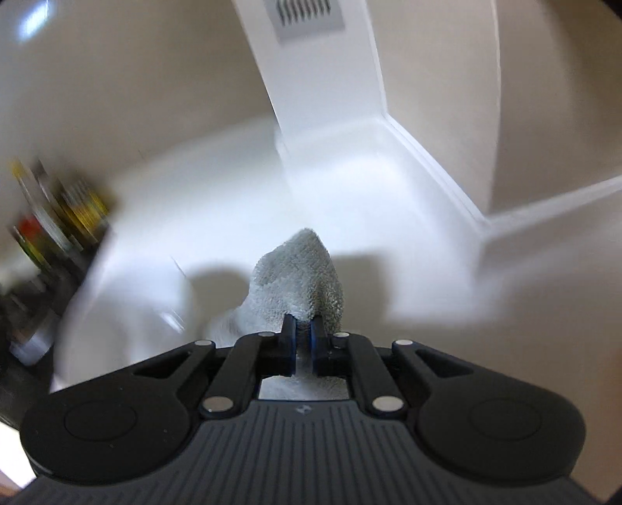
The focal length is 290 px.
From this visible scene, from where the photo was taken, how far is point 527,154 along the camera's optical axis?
0.468ft

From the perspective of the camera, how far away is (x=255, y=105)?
1.406ft

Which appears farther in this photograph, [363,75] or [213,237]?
[213,237]

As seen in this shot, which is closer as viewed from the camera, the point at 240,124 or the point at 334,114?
the point at 334,114

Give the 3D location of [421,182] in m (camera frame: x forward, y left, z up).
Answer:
(0.304, -0.129, 0.083)

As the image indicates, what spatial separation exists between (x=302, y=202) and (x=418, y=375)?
13.09 inches

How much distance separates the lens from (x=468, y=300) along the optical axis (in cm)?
23.1

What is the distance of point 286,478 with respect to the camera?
3.7cm

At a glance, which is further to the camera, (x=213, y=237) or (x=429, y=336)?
(x=213, y=237)

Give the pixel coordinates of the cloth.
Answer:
[299,280]

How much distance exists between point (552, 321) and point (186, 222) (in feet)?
1.611

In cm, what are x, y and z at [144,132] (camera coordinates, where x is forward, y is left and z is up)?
(42.8, 29.3, 22.2)

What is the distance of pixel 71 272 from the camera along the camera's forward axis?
44.9 centimetres

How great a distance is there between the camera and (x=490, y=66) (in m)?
0.118

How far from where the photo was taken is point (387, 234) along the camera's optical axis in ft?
1.013

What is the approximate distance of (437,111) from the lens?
0.216 meters

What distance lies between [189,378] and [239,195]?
0.398m

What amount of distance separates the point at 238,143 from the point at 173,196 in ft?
0.532
